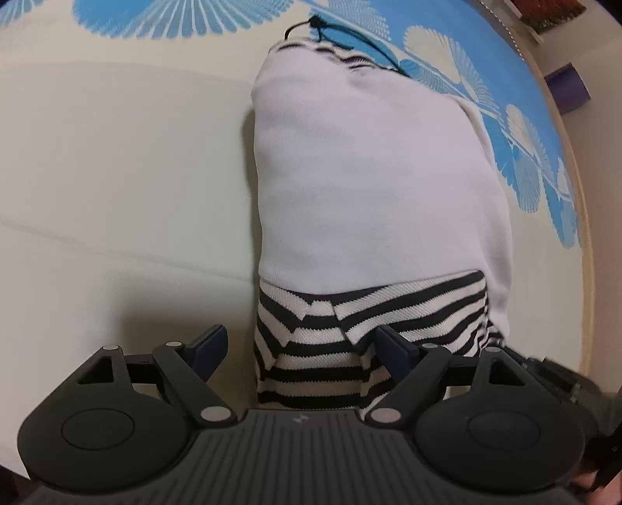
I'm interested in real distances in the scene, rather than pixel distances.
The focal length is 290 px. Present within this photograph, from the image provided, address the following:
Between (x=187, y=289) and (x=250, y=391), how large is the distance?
0.08 metres

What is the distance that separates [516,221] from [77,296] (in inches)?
21.88

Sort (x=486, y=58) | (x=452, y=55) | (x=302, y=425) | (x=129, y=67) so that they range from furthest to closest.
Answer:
(x=486, y=58)
(x=452, y=55)
(x=129, y=67)
(x=302, y=425)

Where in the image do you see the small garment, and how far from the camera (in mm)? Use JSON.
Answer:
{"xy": [369, 175], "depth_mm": 154}

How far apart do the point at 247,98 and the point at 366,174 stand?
13.6cm

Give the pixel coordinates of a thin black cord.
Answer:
(315, 22)

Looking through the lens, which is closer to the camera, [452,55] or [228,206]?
[228,206]

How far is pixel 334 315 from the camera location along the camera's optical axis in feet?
0.50

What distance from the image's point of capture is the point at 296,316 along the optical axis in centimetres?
15.3

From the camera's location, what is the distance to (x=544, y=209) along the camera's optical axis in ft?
1.53

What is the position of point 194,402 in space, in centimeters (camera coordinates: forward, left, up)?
(6.3, 2.7, -3.6)

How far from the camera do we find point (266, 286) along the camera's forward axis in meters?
0.16

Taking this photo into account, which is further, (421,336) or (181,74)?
(181,74)

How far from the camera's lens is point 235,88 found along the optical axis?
0.696 ft

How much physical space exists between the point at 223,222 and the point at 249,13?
25.5 centimetres

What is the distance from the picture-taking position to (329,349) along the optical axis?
0.14 metres

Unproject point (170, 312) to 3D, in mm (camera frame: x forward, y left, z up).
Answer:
(174, 87, -35)

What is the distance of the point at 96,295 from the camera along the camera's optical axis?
15.4cm

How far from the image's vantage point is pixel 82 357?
0.470ft
